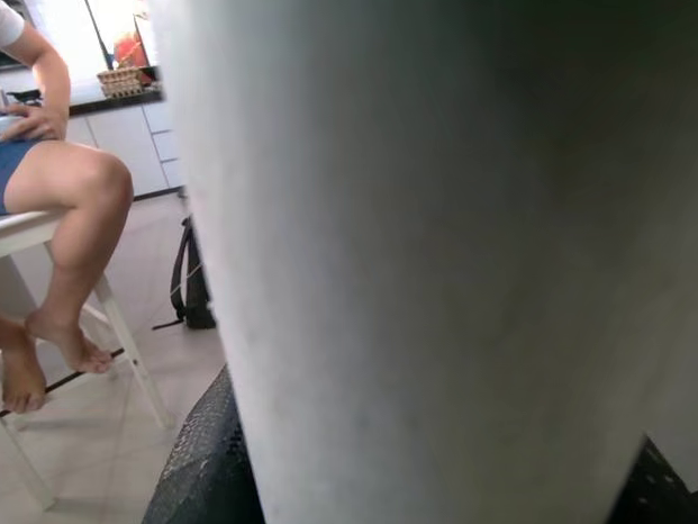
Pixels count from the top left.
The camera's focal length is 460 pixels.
> What is the distance between the camera and the seated person at (59, 210)? [inches]
37.9
> What is the distance between the camera and pixel (400, 358)? [inches]
2.1
> What is the distance between the camera and pixel (301, 63)? [inches]
1.9
> What is the distance between the camera and pixel (273, 83)? [inches]
1.9
> What is the distance between the camera and pixel (59, 273)? [inches]
39.5
> What is the distance between the camera and pixel (371, 237)? [inches]
2.0
> the depth at pixel (508, 368)? [inches]
2.1
